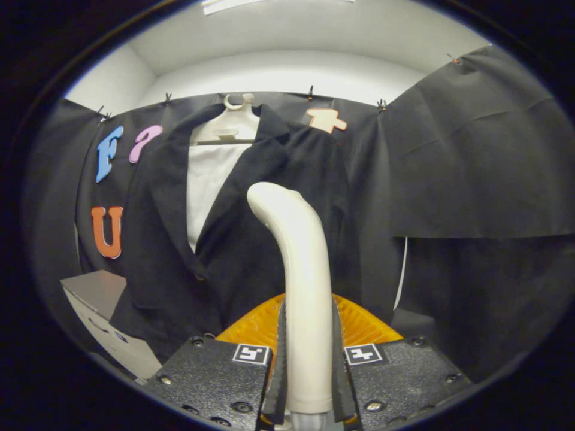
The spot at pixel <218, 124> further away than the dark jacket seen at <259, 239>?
Yes
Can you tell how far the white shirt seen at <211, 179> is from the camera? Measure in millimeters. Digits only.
256
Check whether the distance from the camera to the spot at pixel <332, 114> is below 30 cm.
No
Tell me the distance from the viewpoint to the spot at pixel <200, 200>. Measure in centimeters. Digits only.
25.2
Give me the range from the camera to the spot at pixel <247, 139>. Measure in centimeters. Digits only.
27.7
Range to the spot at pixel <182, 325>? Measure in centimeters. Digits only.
21.1
